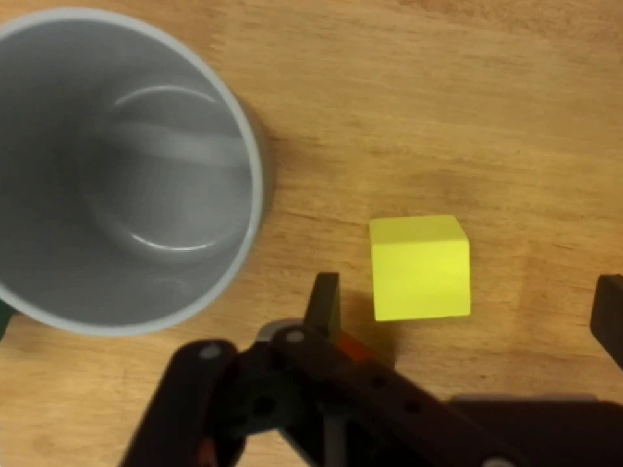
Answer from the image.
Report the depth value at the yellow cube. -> 16 cm
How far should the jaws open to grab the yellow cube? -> 3 cm
